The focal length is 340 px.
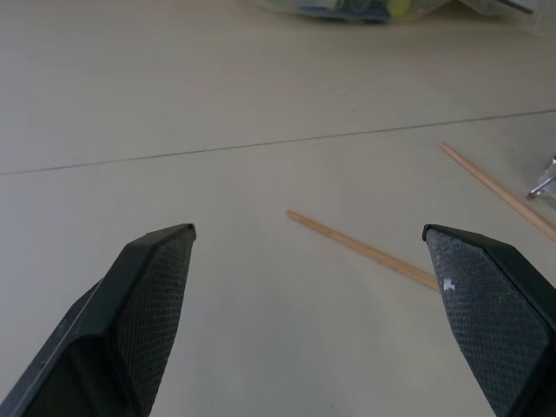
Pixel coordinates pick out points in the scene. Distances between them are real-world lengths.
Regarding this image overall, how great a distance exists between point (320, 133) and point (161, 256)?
0.246m

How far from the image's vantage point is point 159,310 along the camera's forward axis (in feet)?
0.243

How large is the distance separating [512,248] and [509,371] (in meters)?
0.025

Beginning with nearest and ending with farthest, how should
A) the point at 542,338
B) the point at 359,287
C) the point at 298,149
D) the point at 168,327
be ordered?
the point at 542,338 → the point at 168,327 → the point at 359,287 → the point at 298,149

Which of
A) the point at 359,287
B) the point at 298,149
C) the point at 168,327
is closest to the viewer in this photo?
the point at 168,327

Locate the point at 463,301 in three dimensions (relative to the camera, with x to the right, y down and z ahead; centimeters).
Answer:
(4.5, 2.2, 8.3)

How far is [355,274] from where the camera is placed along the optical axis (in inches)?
8.06

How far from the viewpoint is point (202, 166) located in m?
0.263

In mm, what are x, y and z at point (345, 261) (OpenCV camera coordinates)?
(41, 32, 211)

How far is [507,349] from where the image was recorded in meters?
0.066

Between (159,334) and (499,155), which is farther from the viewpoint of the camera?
(499,155)

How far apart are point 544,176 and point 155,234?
295 millimetres

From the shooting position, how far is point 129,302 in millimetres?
62

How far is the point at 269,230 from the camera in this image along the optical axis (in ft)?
0.734

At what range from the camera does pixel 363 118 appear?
32.0 centimetres

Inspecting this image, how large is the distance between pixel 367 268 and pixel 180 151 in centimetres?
16.8

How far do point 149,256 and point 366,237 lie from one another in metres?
0.174

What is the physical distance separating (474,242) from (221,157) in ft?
0.716

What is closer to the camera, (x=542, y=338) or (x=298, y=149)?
(x=542, y=338)

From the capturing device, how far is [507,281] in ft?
0.217

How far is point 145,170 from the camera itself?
256mm

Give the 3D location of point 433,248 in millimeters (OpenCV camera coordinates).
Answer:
(45, 12, 99)

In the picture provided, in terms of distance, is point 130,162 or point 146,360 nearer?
point 146,360
